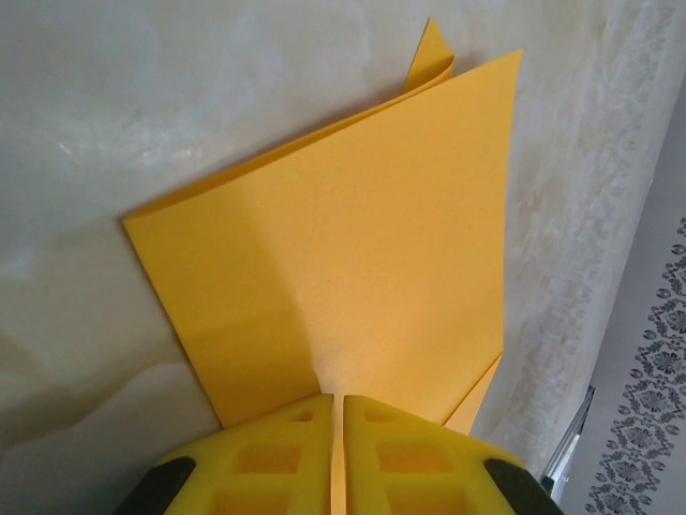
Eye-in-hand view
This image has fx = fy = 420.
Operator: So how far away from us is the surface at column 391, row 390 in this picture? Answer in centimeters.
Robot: Maybe 11.4 cm.
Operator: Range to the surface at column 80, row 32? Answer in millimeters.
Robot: I'd say 44 mm.
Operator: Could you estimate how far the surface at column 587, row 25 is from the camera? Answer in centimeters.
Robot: Estimated at 16.5 cm.
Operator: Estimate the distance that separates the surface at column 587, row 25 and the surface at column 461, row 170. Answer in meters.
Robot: Roughly 0.112 m.
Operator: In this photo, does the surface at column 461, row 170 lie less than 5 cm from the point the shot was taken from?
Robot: no
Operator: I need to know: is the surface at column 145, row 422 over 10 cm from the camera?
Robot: no
